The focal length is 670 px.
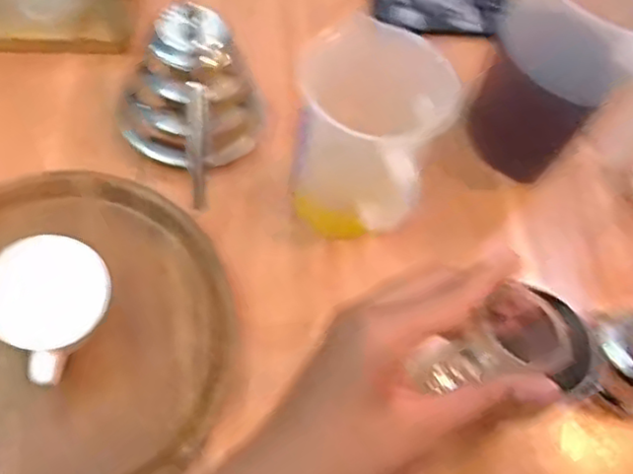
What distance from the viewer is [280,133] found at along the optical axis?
68.5 cm

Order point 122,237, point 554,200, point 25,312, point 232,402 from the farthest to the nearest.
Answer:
point 554,200, point 122,237, point 232,402, point 25,312

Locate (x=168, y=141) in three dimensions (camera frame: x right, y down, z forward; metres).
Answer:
(-0.140, -0.090, 0.618)

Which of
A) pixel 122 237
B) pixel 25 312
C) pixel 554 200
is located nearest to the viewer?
pixel 25 312

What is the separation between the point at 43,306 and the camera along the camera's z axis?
48.7 cm

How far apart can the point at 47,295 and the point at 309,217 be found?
23.0cm

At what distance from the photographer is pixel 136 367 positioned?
54.8 centimetres

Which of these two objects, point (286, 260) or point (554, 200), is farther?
point (554, 200)

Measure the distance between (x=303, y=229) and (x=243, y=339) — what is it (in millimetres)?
115

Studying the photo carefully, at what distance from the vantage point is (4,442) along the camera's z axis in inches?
19.65

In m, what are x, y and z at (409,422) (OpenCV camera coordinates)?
(0.039, 0.084, 0.345)

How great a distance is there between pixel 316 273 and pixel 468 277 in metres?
0.24

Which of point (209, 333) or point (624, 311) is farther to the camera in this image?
point (624, 311)

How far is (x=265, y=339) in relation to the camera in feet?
1.86

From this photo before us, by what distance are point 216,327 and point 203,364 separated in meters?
0.03

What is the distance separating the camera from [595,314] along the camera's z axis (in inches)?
24.90

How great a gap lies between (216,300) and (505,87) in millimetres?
361

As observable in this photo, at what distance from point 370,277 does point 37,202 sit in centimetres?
30.5

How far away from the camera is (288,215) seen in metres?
0.63

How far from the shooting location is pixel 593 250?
675 millimetres

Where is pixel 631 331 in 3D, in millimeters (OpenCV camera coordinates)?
(226, 65, 581)

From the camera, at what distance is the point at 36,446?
0.51 metres

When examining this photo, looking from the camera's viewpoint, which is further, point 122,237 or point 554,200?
point 554,200
